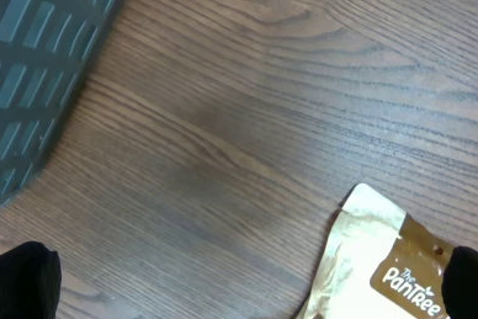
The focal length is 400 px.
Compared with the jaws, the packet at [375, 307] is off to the right.
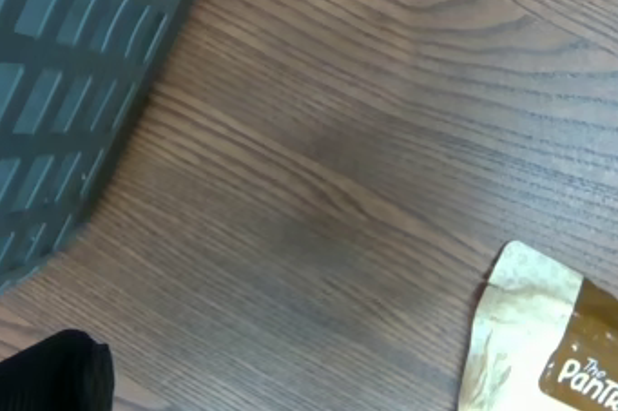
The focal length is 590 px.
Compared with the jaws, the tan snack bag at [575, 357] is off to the right.
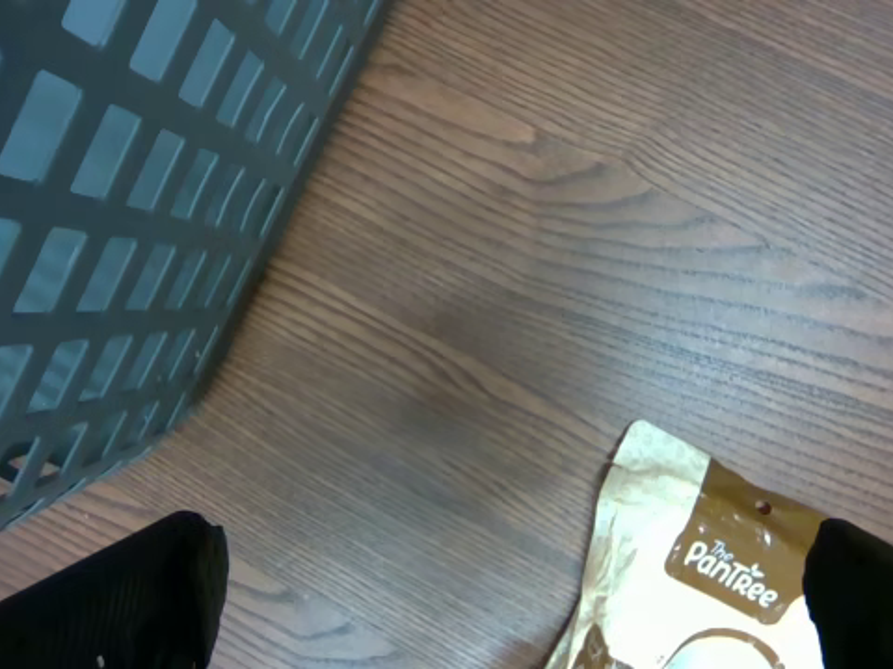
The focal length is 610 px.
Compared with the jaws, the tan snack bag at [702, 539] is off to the right.
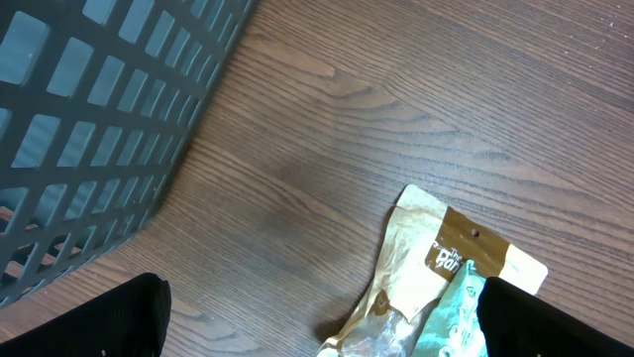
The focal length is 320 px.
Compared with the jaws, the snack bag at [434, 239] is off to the right.
